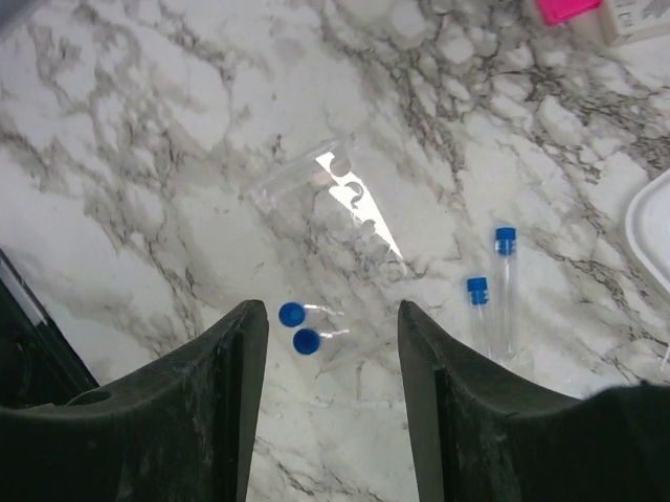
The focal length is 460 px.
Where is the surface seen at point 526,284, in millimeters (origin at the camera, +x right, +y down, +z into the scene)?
(125, 22, 294)

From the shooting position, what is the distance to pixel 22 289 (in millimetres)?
354

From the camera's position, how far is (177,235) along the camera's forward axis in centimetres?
33.9

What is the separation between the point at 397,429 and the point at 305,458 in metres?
0.064

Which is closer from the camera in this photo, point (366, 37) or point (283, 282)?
point (283, 282)

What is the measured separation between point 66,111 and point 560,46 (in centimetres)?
38.4

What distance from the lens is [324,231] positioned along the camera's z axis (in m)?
0.322

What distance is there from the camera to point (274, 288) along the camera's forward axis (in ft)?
1.052

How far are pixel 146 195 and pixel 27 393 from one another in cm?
16.6

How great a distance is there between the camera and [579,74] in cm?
31.1

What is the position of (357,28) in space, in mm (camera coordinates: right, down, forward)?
(17, -169, 344)

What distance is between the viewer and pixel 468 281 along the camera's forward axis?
0.294m

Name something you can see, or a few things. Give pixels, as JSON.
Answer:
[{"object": "clear plastic tube rack", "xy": [340, 204]}]

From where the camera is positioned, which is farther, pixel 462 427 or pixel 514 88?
pixel 514 88

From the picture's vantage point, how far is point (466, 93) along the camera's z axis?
0.322 metres

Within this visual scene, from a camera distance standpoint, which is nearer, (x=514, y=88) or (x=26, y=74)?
(x=514, y=88)

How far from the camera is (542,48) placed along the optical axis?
1.044ft

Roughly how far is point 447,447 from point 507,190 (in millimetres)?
263
